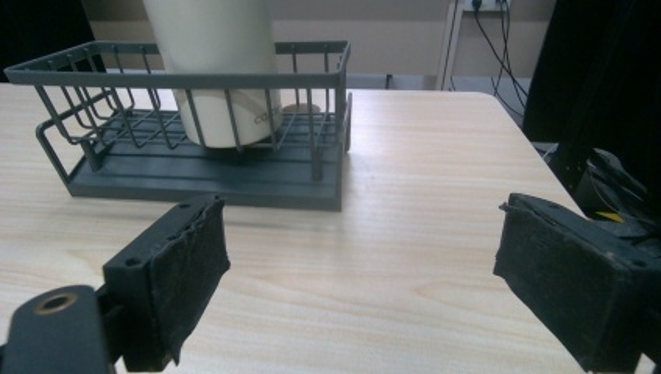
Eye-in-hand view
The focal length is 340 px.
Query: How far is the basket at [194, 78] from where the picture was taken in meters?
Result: Roughly 0.212 m
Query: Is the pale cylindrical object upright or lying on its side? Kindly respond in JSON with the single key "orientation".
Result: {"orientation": "upright"}
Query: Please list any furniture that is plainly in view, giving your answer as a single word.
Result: Table
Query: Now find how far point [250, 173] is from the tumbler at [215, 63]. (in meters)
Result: Roughly 0.088 m
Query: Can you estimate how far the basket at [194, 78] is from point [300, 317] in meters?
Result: Roughly 0.158 m
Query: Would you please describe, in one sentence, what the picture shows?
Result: The picture shows a dark wire rack holding a whitish cylindrical object on a light wooden table, with two dark gripper fingers in the foreground and some cables in the background.
